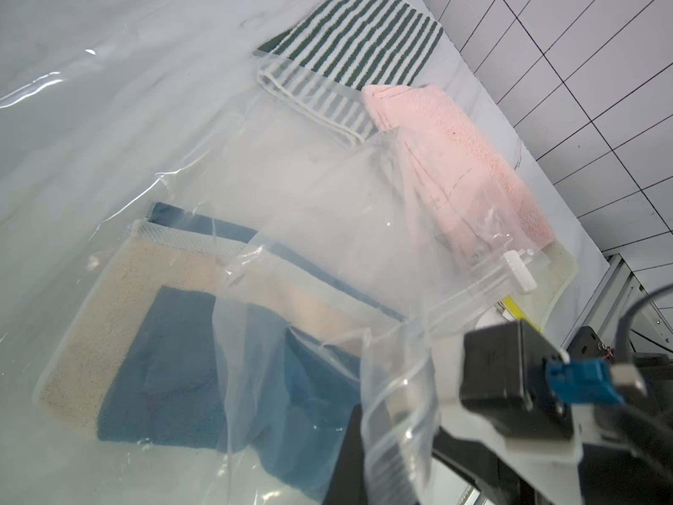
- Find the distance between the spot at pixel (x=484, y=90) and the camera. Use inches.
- Close to 21.3 in.
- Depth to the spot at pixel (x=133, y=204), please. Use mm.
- The depth is 288 mm.
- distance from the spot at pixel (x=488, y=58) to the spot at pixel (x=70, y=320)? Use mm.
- That's roughly 734 mm.
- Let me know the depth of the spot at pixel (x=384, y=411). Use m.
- Depth: 0.083 m.
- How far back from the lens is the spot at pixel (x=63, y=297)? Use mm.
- It's about 253 mm away.
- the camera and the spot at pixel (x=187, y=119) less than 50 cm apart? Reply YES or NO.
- YES
